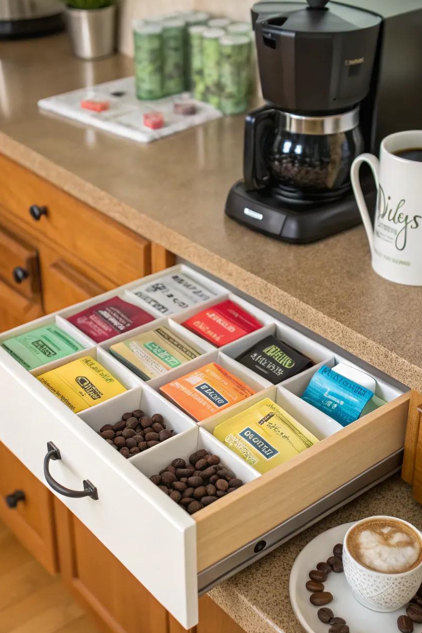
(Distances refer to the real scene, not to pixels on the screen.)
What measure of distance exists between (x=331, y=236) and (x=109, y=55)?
1161 mm

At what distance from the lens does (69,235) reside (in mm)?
1527

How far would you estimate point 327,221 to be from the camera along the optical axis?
4.02 feet

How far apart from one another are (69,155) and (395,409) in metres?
0.84

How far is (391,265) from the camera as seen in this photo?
44.0 inches

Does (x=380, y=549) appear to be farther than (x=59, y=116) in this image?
No

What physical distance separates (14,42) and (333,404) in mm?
1639

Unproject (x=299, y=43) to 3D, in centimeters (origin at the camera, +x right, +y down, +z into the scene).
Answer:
(12, -37, 110)

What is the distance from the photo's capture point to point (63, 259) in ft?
5.18

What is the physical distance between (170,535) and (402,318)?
17.2 inches

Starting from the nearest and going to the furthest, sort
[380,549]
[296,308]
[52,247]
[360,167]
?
[380,549] → [296,308] → [360,167] → [52,247]

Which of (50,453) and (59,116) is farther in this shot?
(59,116)

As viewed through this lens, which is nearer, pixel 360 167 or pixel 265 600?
pixel 265 600

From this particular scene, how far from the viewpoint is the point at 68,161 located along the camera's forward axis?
1.50 metres

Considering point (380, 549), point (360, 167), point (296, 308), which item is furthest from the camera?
point (360, 167)

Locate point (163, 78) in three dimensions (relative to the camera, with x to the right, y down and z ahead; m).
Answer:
(-0.11, -0.54, 1.82)

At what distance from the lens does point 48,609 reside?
1945 mm

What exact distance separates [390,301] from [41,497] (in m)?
1.01

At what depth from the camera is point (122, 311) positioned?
3.91ft

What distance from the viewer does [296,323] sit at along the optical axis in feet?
4.12

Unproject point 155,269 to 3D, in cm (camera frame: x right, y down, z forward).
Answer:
(-9, -8, 136)

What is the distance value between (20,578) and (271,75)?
1428 millimetres

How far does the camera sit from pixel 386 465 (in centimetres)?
102
